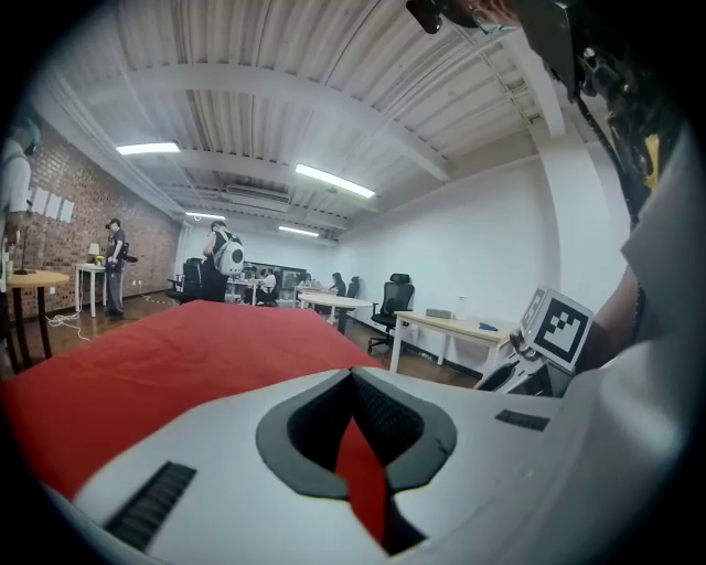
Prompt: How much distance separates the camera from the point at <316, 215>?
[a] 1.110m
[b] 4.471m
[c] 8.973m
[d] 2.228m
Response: b

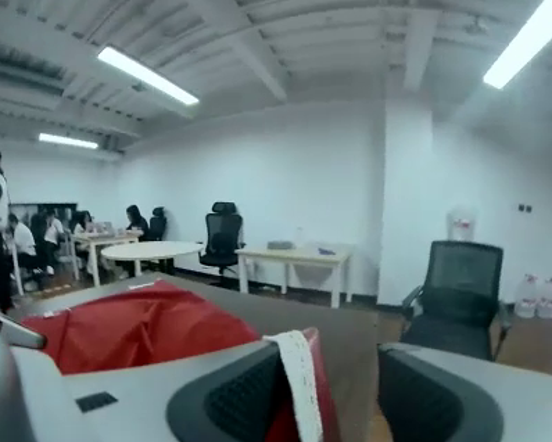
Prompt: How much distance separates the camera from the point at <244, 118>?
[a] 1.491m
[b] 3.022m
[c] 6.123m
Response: b

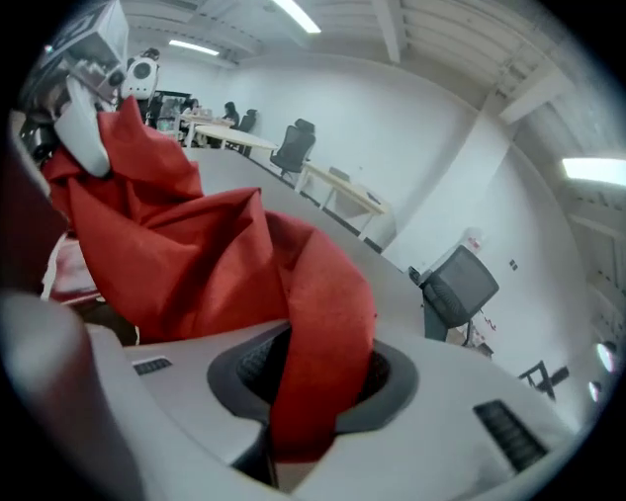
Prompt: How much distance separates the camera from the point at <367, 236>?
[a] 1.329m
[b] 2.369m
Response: b

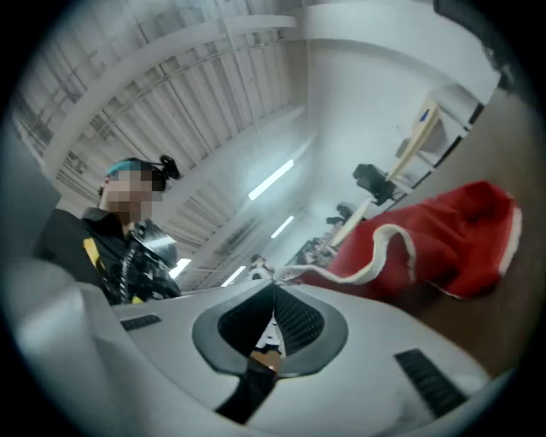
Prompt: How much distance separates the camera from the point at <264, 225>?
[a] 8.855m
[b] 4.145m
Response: b

